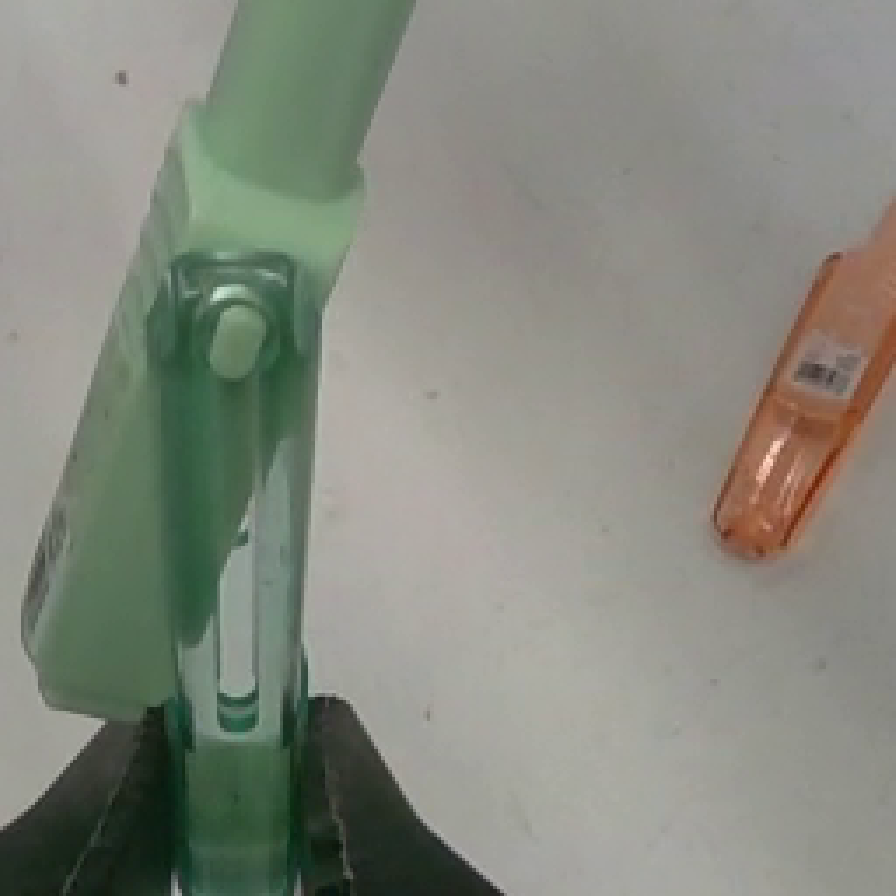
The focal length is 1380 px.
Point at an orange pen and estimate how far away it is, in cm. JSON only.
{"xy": [866, 306], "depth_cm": 34.7}
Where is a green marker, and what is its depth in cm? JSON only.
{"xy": [257, 187], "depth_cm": 8.6}
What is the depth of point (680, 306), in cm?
37.9
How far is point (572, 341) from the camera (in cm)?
38.8
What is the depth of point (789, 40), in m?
0.39
